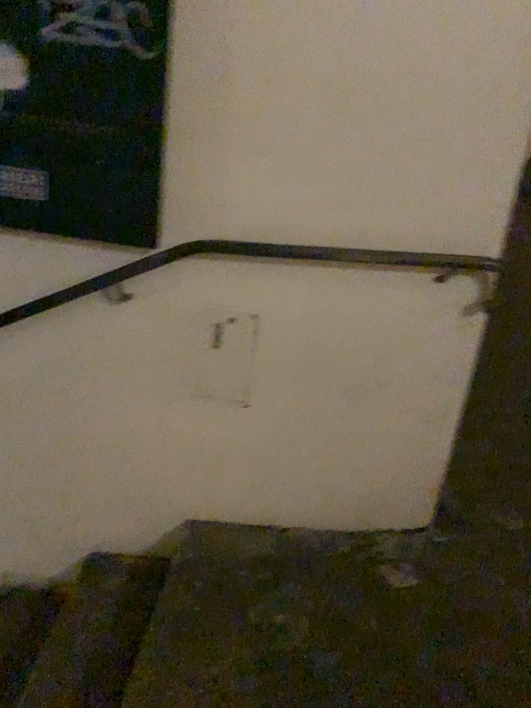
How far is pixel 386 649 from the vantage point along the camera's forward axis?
1.65 m

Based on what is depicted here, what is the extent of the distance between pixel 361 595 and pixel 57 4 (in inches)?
63.4

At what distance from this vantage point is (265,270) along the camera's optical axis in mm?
1723

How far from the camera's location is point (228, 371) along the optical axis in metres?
1.85

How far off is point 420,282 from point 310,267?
29 cm

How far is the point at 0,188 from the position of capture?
5.27 ft

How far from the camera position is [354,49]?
58.1 inches

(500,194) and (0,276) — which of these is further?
(0,276)

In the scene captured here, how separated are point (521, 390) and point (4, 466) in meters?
2.16

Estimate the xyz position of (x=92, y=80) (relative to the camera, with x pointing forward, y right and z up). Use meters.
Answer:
(1.49, -0.39, 0.61)

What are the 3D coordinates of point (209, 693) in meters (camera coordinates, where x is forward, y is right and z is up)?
(1.52, -0.13, -0.76)

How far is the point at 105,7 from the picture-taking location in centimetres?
143

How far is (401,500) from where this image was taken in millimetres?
1998

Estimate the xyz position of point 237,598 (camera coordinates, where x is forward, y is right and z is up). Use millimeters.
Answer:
(1774, -73, -644)

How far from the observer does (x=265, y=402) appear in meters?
1.88

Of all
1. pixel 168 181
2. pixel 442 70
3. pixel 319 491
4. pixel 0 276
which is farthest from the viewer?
pixel 319 491

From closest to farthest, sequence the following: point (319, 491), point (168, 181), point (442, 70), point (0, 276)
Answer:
point (442, 70)
point (168, 181)
point (0, 276)
point (319, 491)

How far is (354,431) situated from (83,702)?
0.98 m

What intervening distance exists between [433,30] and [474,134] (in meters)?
0.25

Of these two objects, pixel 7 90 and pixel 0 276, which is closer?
pixel 7 90

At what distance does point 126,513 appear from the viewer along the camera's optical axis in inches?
82.2

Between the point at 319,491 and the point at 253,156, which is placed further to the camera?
the point at 319,491

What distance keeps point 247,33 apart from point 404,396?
3.31ft
